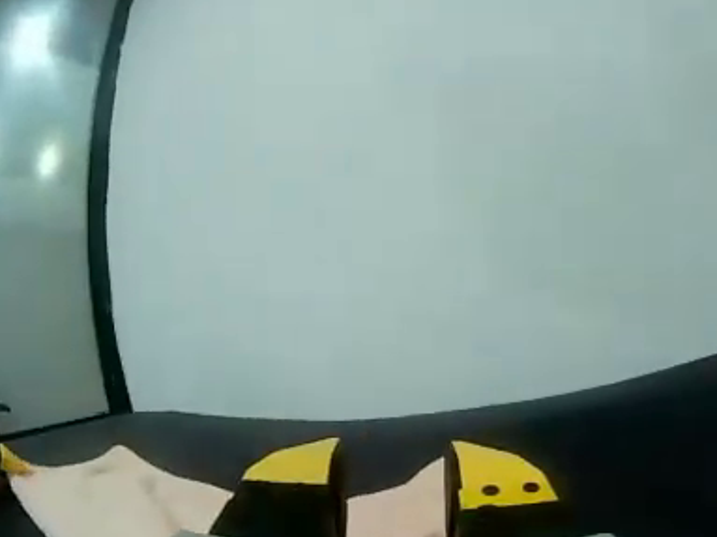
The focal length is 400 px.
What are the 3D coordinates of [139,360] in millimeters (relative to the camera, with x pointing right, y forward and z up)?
(-534, 835, -220)

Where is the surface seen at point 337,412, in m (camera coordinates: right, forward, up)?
(-0.034, 0.570, -0.217)

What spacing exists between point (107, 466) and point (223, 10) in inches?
34.48

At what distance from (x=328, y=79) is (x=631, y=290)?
1.714 feet

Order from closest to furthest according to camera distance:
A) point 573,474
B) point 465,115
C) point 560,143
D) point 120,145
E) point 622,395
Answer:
point 573,474 → point 622,395 → point 560,143 → point 465,115 → point 120,145

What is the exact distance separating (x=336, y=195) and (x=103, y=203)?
0.762m

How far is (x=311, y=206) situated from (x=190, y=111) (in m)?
0.404

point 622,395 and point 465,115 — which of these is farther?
point 465,115

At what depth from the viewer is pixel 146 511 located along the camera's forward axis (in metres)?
0.271

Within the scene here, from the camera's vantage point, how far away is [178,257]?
741mm

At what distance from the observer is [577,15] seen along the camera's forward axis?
1.251 feet

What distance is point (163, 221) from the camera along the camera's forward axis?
76.9 centimetres

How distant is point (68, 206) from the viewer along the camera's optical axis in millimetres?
872

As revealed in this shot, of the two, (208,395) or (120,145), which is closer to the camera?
(208,395)

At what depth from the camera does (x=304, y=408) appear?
60.1 centimetres

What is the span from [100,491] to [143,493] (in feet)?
0.201

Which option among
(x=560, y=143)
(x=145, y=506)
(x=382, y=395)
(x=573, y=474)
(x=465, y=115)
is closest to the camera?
(x=573, y=474)

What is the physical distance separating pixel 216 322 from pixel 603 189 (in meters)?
0.652

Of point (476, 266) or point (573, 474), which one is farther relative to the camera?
point (476, 266)

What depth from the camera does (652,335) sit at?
0.365 m

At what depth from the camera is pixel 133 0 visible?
97.3 cm

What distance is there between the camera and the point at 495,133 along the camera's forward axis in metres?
0.450

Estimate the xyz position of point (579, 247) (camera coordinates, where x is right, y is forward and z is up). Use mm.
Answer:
(255, 408, 24)
